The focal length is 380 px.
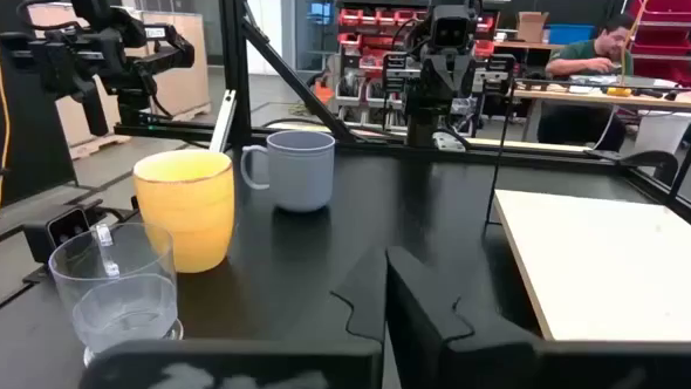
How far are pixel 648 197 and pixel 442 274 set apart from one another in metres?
0.432

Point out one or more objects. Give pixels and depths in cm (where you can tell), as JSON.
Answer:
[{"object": "table", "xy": [567, 94], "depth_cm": 200.8}, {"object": "glass cup", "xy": [116, 292]}]

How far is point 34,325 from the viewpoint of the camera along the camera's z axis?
29.9 centimetres

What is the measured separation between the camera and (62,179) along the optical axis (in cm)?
247.7

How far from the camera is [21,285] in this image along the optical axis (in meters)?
0.347

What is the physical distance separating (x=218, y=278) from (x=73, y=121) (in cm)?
313.4

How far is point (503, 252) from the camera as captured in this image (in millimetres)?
430

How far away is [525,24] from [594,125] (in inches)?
68.29

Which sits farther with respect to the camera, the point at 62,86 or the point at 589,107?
the point at 589,107

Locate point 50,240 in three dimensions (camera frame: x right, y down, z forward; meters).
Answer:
(-0.278, 0.044, 0.354)

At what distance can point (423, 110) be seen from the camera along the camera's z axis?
2.265ft

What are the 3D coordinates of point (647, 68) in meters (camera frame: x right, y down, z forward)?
(2.289, -0.956, 2.826)

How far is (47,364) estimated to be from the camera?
265 millimetres

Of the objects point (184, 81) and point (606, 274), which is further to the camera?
point (184, 81)

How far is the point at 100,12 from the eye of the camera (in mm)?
643

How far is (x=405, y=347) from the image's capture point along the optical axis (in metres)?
0.080

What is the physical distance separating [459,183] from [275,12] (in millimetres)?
4721

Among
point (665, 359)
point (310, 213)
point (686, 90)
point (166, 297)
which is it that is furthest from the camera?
point (686, 90)
